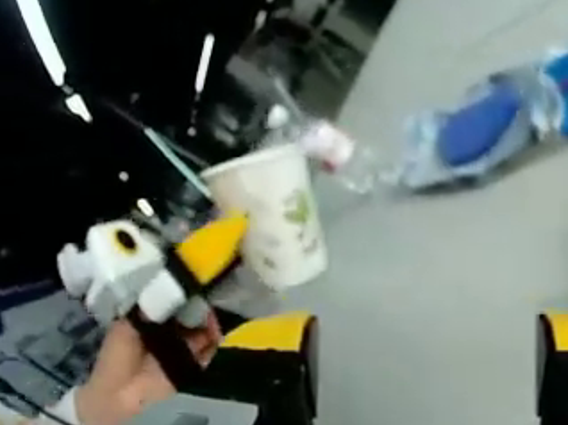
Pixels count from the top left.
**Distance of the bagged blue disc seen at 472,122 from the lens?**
13.1 inches

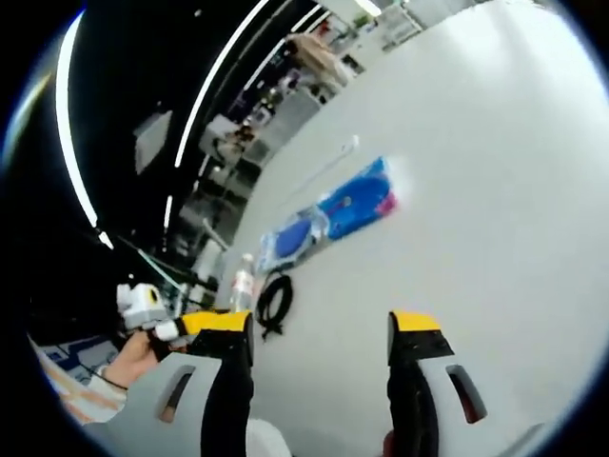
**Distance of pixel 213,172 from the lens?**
147.8 inches

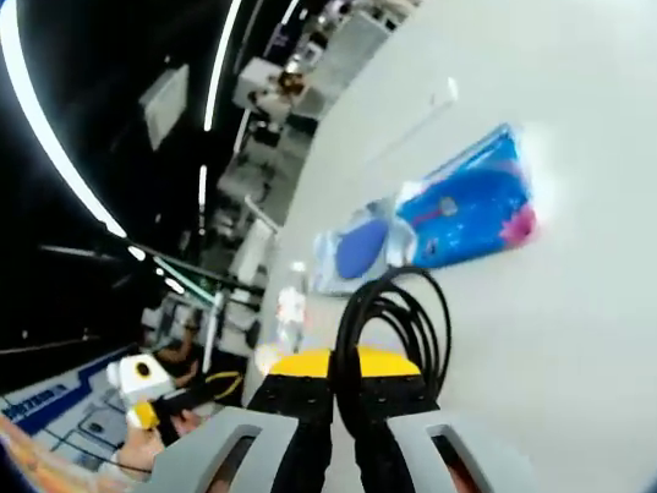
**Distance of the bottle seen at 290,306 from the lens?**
16.8 inches

